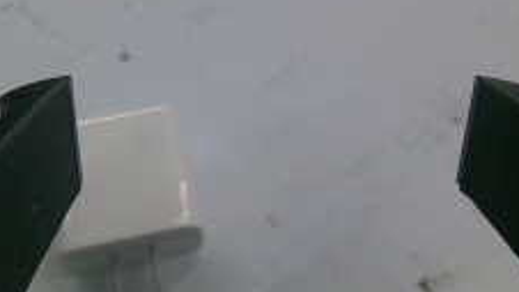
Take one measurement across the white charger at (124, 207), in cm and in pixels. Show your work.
Actual size: about 5.3 cm
Edge pixels: (106, 117), (136, 263)
Apparent size = sqrt((136 - 106)^2 + (263 - 117)^2) = 149 px
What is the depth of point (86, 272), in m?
0.17
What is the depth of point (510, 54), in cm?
24.5
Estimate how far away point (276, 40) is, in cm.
24.0
